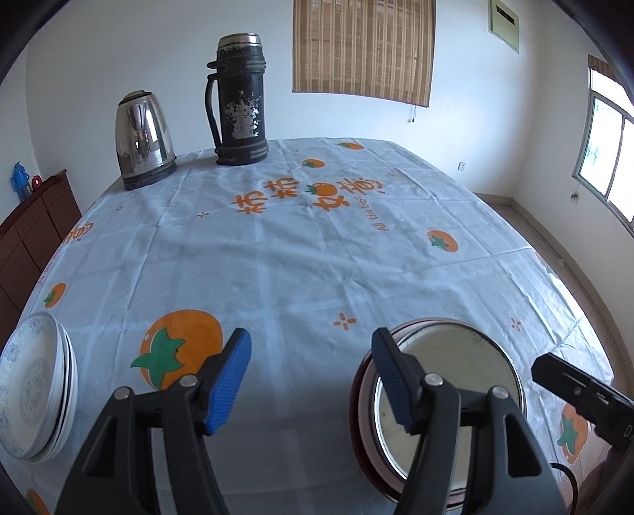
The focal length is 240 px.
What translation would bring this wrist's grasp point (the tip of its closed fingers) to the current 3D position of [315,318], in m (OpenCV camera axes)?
(0.005, 0.010, 0.093)

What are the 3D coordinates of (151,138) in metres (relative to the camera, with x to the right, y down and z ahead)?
(-0.384, -0.322, 0.431)

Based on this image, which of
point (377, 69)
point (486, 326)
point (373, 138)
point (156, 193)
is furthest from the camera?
point (373, 138)

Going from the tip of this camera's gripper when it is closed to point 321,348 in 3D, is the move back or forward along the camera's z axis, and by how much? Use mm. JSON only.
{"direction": "forward", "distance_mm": 71}

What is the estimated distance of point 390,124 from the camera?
168.7 cm

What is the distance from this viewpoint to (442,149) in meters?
1.891

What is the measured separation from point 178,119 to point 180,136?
0.470 feet

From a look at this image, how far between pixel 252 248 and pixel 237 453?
8.92 inches

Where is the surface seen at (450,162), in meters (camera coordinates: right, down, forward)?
(1.435, -1.110, 1.985)

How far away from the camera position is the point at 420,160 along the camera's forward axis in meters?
0.627

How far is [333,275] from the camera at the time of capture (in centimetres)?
26.5

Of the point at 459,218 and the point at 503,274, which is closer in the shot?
the point at 503,274

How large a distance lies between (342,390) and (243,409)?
3.09 inches

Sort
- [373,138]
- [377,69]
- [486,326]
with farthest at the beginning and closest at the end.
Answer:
[373,138], [377,69], [486,326]

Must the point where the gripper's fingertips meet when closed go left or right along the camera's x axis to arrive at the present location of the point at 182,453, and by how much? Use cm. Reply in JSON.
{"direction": "left", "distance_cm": 3.2}

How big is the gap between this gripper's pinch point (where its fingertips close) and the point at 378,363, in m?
0.044

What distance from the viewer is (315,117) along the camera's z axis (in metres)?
1.580

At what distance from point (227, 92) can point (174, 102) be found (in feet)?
4.717

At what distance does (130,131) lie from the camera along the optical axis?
0.381 metres

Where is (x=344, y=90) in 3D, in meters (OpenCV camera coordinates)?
(0.266, -1.390, 1.473)

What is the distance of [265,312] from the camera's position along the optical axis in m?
0.226

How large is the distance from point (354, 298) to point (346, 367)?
77 millimetres

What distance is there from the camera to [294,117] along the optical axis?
155.5 cm

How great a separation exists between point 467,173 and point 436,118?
79.0cm

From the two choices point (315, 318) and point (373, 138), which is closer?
point (315, 318)

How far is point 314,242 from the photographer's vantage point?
0.307m

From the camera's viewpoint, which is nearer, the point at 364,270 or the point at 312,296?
the point at 312,296
